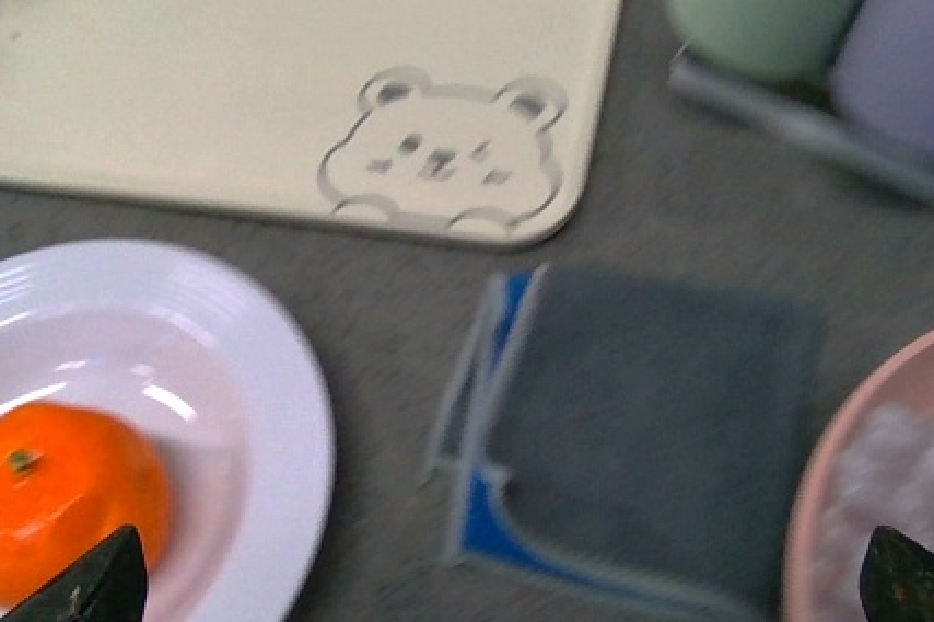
Q: Do I correct left or right to get aligned with the orange near (53, 476)? Reply in plain English.
A: Compared with the jaws, the orange near (53, 476) is off to the left.
Q: Tool tip moves 23 cm along its heading. Still short of the orange near (53, 476) afterwards?
A: No
